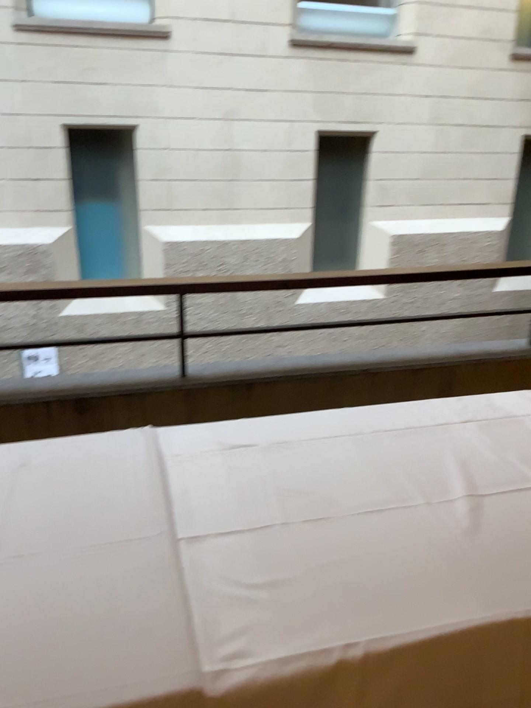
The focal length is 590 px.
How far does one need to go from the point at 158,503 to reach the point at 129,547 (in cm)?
15

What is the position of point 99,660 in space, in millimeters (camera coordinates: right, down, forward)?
(-259, 495, 925)

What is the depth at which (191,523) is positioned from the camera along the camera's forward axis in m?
1.25

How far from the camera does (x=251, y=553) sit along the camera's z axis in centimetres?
117

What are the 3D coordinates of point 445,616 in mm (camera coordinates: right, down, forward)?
(315, 471, 1025)

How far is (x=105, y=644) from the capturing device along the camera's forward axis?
96cm

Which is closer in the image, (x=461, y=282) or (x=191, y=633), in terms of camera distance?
(x=191, y=633)

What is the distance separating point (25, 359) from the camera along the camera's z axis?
2408 millimetres

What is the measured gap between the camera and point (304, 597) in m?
1.06

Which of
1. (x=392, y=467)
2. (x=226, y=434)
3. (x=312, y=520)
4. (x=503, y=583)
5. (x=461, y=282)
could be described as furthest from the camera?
(x=461, y=282)

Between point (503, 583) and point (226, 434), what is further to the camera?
point (226, 434)

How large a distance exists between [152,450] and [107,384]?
41.4 inches

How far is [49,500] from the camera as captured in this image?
4.27 ft

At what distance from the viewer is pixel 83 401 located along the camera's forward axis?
246 centimetres

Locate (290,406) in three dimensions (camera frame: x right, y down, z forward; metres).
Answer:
(0.12, 0.27, 2.65)

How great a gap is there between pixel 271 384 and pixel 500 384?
3.52 ft

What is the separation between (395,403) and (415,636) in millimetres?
876

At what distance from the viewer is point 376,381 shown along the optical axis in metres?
2.78

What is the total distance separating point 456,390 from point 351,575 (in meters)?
1.81

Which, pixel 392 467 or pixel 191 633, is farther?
pixel 392 467

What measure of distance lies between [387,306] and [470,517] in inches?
64.2

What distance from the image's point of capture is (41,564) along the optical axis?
1120 mm

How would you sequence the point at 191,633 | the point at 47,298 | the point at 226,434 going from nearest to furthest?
the point at 191,633, the point at 226,434, the point at 47,298
